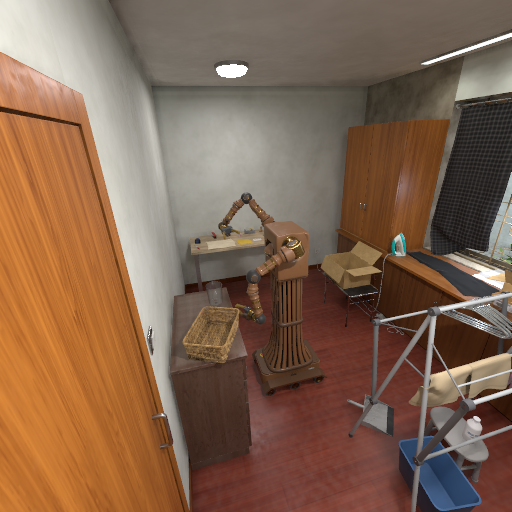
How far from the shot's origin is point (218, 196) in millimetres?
3593

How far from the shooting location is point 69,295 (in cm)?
46.7

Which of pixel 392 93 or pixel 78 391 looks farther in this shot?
pixel 392 93

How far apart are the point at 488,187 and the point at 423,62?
1281 millimetres

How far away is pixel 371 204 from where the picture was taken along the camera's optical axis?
3.090m

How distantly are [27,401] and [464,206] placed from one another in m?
3.274

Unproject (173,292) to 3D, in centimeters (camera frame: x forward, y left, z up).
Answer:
(226.5, 70.2, -31.1)

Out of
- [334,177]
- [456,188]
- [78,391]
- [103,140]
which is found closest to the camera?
[78,391]

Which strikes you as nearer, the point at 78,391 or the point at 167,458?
the point at 78,391

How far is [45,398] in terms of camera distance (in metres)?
0.362

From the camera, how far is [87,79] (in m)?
0.760

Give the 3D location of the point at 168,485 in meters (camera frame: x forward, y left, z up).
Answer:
(1.028, 0.338, -0.886)

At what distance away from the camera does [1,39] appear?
0.389 m

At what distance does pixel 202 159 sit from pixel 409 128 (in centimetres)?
228.8

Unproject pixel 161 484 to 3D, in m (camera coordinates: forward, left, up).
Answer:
(0.923, 0.328, -0.793)

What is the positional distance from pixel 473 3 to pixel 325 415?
2727mm

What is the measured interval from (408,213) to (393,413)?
1919 mm

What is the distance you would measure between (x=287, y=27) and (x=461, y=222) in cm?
234.6

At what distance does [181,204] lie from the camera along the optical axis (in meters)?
3.510

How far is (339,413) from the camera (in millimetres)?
2078

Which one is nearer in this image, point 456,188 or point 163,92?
point 456,188

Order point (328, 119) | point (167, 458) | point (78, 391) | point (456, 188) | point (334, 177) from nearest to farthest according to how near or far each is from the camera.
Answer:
point (78, 391) → point (167, 458) → point (456, 188) → point (328, 119) → point (334, 177)

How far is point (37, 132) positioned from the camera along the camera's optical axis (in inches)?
17.20
